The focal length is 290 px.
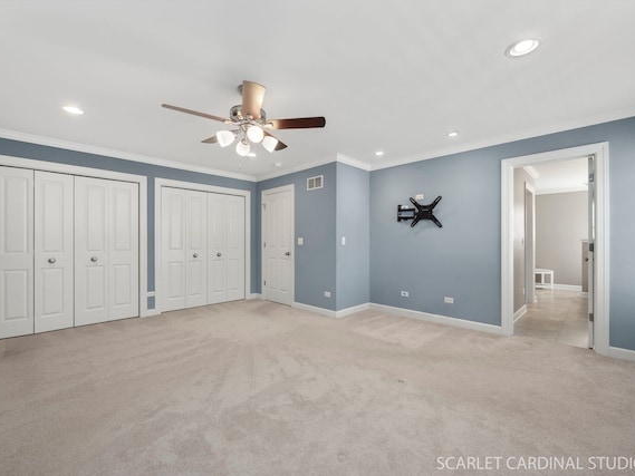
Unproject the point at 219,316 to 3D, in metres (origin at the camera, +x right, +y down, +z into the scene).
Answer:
(-1.62, 1.29, 4.79)

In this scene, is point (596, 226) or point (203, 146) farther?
point (203, 146)

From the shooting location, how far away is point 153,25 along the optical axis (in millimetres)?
1828

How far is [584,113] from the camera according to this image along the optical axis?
3242 mm

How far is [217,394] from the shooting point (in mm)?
2376

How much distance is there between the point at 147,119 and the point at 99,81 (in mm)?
793

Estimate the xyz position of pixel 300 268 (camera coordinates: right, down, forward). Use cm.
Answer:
(-31, 56, 535)

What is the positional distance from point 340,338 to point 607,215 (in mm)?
3257

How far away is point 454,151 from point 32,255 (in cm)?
599

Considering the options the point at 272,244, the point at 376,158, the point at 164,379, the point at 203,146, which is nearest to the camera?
the point at 164,379

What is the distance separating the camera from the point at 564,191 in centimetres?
771

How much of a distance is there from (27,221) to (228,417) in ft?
12.8

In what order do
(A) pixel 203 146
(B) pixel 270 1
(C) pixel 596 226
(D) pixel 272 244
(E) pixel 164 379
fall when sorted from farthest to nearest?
(D) pixel 272 244, (A) pixel 203 146, (C) pixel 596 226, (E) pixel 164 379, (B) pixel 270 1

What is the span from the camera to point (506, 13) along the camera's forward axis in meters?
1.80

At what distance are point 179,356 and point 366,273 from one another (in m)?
3.31

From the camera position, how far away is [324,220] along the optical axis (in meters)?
4.97

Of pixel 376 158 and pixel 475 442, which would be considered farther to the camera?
pixel 376 158

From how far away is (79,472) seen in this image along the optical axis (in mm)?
1562

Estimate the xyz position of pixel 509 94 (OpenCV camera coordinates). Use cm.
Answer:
(180, -135, 281)

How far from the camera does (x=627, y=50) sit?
218cm

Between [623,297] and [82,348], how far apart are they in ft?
19.7

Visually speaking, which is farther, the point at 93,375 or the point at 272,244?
the point at 272,244

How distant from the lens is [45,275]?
389cm
